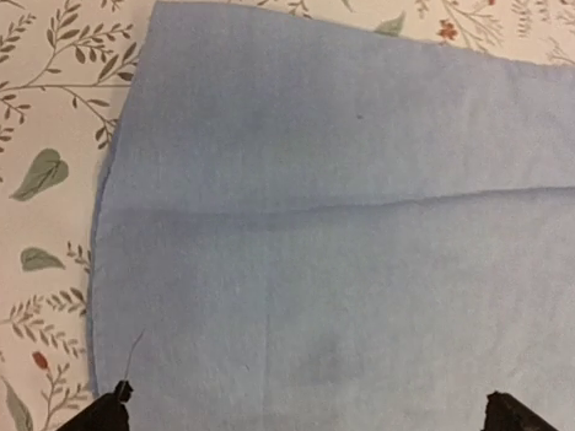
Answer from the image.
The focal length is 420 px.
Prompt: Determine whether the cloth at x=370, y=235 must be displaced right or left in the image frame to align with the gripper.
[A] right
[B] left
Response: B

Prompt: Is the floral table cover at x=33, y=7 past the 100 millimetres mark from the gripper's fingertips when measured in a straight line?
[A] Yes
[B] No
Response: A

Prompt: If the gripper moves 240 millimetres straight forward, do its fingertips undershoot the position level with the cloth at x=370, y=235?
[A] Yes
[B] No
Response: B

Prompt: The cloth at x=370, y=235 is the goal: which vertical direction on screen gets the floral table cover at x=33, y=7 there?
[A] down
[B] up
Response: A

